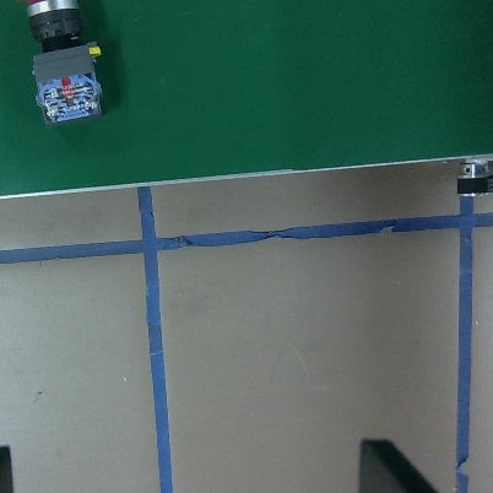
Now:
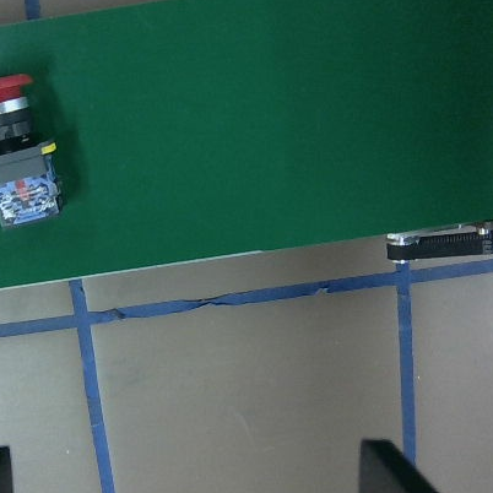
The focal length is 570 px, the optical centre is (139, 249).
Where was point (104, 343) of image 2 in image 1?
[169, 270]
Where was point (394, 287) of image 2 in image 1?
[457, 230]
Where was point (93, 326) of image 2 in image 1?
[160, 252]
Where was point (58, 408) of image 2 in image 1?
[118, 334]
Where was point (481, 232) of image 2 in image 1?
out of view
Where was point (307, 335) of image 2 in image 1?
[369, 273]
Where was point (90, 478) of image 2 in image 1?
[144, 409]
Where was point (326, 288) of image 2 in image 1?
[391, 227]
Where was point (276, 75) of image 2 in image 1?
out of view
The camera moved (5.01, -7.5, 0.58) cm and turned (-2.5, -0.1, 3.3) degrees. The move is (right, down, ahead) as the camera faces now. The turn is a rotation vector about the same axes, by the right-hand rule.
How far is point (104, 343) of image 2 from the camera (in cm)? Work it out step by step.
Match in image 1: (169, 270)
Lens distortion: small
Corrected for the turn = (169, 270) rotated by (2.5, 0.1, -3.3) degrees = (170, 243)
Shift in y = 243 - 343 = -100 px
Pixels from centre = 243 - 249 = -6 px
Depth = (focal length * move down - pixels from centre * move ahead) / shift = (570 * (-7.5) - (-6) * 0.58) / (-100) = (-4275 - (-3.48)) / (-100) = -4271.52 / (-100) = 42.7 cm
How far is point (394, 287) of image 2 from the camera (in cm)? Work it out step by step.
Match in image 1: (457, 230)
Lens distortion: small
Corrected for the turn = (457, 230) rotated by (2.5, 0.1, -3.3) degrees = (457, 187)
Shift in y = 187 - 287 = -100 px
Pixels from centre = 187 - 249 = -62 px
Depth = (focal length * move down - pixels from centre * move ahead) / shift = (570 * (-7.5) - (-62) * 0.58) / (-100) = (-4275 - (-35.96)) / (-100) = -4239.04 / (-100) = 42.4 cm
